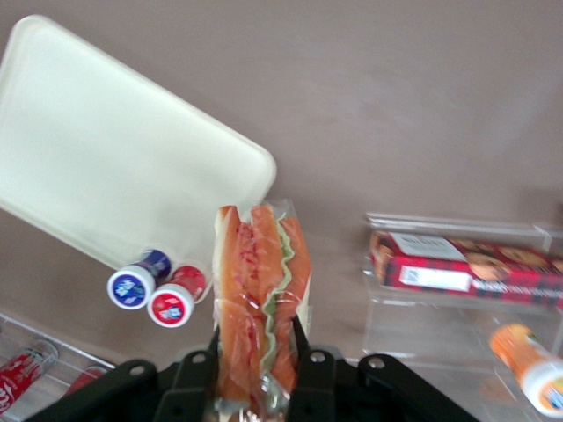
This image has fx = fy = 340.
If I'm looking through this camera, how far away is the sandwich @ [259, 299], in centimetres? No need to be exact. 14 centimetres, roughly.
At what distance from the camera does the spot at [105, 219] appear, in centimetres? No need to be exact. The depth is 49 centimetres.
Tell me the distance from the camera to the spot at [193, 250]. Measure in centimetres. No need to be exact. Somewhere near 50 centimetres.
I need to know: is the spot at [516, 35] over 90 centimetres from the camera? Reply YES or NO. NO
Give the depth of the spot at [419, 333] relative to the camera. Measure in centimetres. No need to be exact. Close to 51 centimetres.
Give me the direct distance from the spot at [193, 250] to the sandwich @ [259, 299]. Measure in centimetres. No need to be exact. Best guess: 38 centimetres.
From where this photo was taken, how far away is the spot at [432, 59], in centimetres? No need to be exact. 42 centimetres or so.
